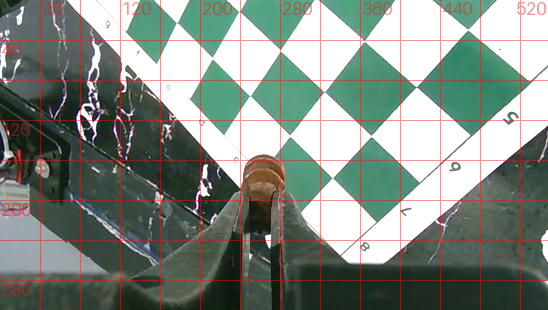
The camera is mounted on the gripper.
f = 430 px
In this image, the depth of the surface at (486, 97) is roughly 20 centimeters.
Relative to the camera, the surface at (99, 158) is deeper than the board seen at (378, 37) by 16 centimeters.
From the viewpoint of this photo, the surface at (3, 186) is 49 centimeters away.
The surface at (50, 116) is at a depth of 40 centimeters.
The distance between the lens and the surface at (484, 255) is 23 centimeters.
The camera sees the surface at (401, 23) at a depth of 22 centimeters.
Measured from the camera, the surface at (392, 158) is 24 centimeters away.
